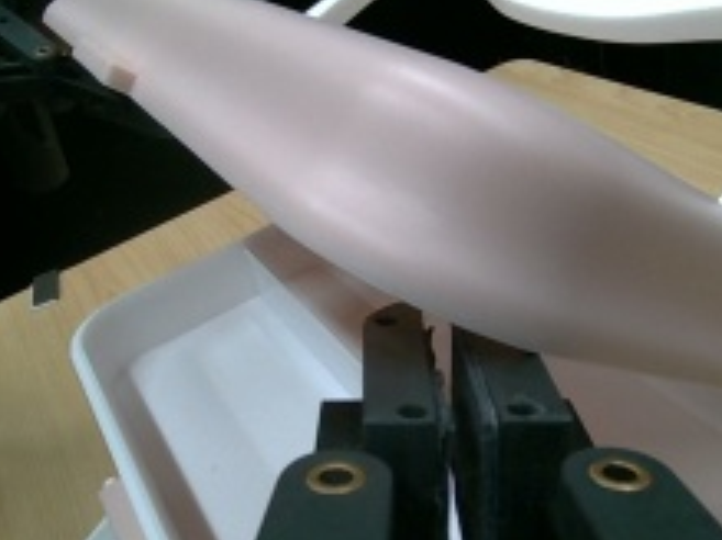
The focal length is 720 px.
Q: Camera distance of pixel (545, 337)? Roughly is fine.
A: about 0.08 meters
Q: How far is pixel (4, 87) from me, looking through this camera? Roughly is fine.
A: about 0.23 meters
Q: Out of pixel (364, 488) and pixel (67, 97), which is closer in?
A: pixel (364, 488)
